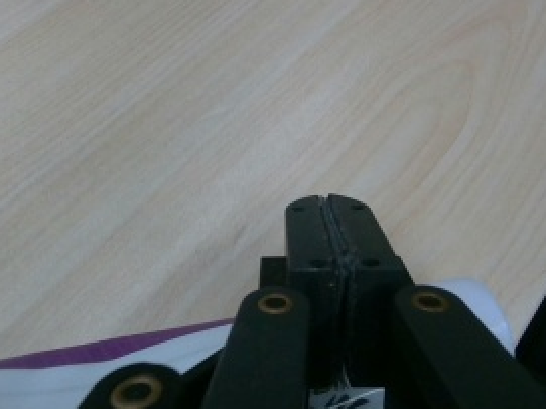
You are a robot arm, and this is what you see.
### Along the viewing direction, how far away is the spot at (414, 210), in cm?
13.6 cm

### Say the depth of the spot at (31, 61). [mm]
152 mm

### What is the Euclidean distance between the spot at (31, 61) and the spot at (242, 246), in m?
0.099 m

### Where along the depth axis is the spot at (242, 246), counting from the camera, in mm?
130 mm

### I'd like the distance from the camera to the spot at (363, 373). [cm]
8.0 cm

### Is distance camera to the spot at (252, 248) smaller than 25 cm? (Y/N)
Y

